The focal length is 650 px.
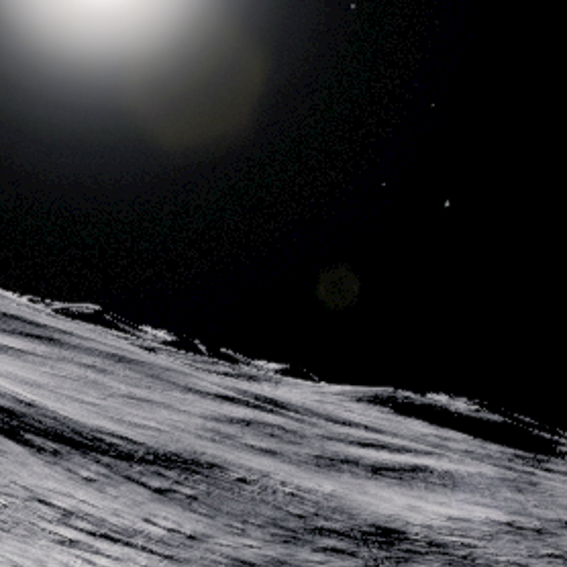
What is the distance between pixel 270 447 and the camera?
61.6 meters

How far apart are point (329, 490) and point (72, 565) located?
30.5 m

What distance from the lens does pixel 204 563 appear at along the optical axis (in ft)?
79.8

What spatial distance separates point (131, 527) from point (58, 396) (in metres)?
26.7

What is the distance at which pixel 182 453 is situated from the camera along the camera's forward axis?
146 feet

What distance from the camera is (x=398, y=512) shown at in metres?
45.3

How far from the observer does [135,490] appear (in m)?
32.3

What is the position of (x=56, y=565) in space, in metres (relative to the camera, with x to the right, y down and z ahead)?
(-6.20, 8.08, 18.65)

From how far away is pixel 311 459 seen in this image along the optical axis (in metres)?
62.1

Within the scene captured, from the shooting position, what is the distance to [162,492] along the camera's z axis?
33.5 metres

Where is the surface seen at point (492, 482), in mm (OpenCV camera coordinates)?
(25221, 24314, 72883)

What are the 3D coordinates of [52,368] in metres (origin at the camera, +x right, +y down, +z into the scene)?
(-23.77, 9.99, 74.34)

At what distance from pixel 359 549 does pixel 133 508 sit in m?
12.2

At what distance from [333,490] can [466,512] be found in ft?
46.5

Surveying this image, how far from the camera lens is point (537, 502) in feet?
213

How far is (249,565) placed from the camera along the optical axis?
85.3ft
